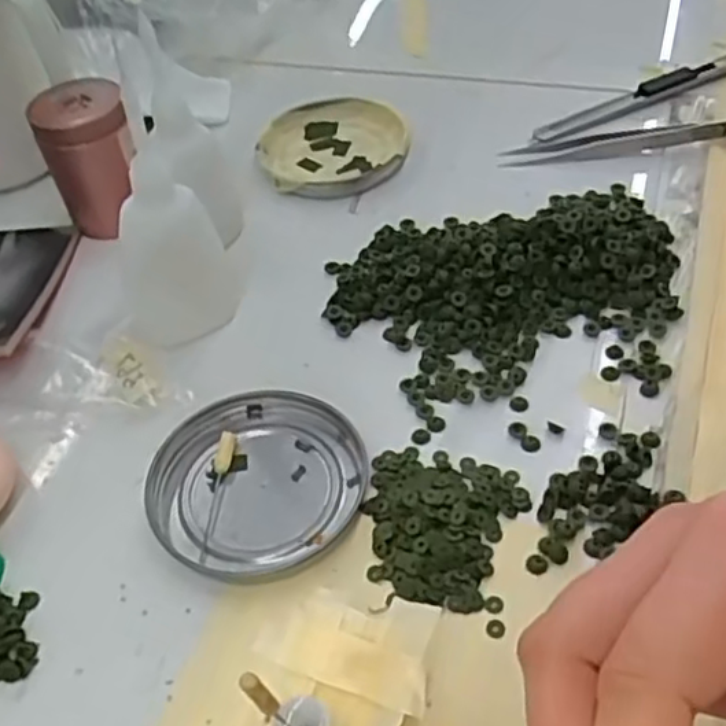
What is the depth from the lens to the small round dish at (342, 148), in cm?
45.2
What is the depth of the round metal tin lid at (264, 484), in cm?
31.0
